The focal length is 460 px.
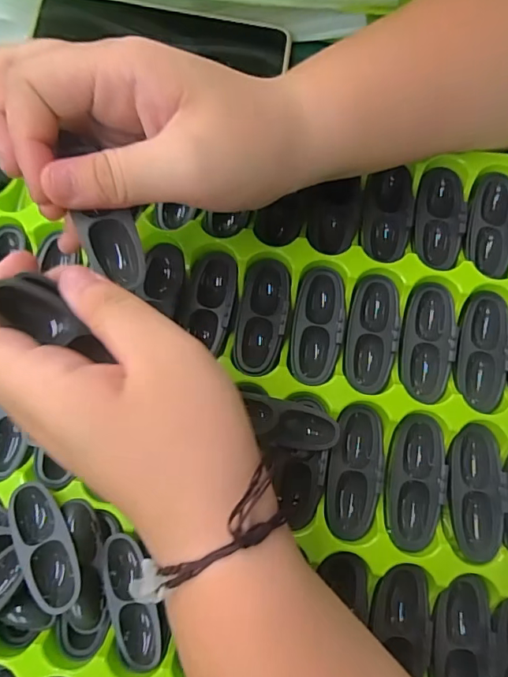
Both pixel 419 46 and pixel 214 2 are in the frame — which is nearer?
pixel 419 46

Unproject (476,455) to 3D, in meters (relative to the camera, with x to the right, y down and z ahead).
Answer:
(0.119, 0.063, 0.238)

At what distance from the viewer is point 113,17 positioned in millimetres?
330

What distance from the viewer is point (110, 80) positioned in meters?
0.178

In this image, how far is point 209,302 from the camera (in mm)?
266

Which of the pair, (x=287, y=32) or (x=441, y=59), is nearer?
(x=441, y=59)

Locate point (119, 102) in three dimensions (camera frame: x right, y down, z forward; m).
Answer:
(-0.051, -0.090, 0.185)

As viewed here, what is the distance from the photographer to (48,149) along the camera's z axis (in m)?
0.187

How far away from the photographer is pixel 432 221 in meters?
0.275

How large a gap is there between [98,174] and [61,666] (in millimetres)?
219

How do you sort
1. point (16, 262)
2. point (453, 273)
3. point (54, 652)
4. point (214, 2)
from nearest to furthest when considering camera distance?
point (16, 262)
point (54, 652)
point (453, 273)
point (214, 2)

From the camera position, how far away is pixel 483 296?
0.260 m

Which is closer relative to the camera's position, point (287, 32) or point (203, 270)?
point (203, 270)

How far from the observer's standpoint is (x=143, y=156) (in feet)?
0.602

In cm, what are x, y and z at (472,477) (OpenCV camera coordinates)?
(11.5, 7.4, 23.4)

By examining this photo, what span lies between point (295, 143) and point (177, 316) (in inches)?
4.28

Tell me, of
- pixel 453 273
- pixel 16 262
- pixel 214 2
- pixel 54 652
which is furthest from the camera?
pixel 214 2

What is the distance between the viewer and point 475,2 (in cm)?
23.5

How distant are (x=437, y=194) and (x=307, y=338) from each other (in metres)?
0.121

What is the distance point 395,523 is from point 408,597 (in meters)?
0.037

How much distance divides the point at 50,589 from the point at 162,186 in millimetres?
181

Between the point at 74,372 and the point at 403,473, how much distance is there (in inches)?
6.79

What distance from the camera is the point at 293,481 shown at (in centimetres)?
23.5
